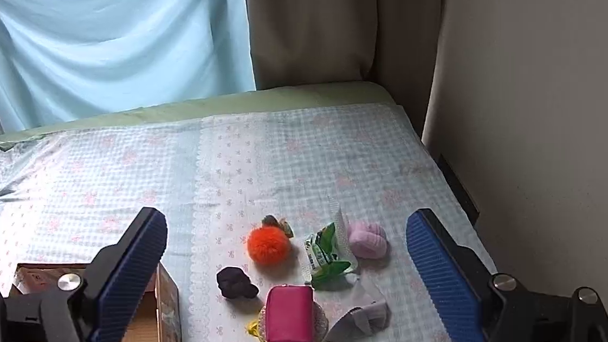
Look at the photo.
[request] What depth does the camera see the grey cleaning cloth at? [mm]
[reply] 425mm
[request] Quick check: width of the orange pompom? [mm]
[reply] 76mm
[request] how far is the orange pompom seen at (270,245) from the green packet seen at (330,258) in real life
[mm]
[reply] 104mm
